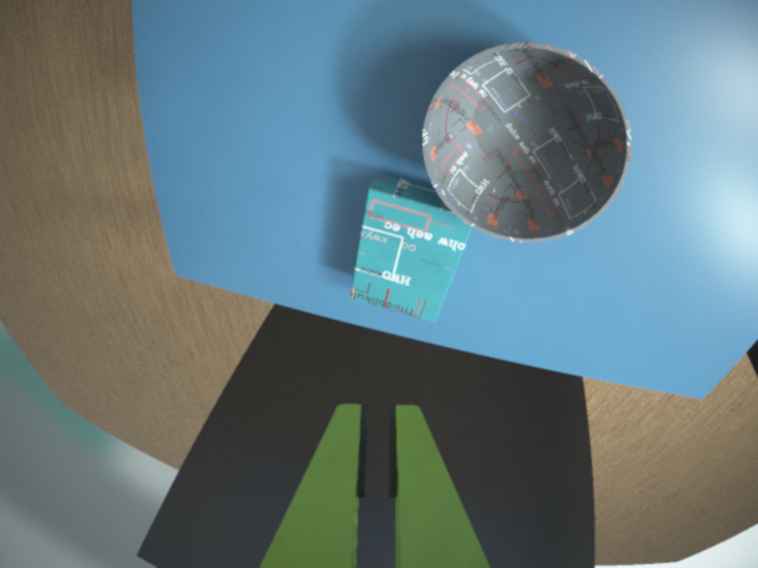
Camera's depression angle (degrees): 48
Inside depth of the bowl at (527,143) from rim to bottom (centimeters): 5.1
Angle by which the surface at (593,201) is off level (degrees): 85
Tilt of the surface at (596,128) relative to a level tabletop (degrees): 56
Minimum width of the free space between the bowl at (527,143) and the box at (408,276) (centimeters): 0.9
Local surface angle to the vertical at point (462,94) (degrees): 39
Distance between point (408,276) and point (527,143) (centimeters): 13.0
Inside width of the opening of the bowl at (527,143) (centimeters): 11.1
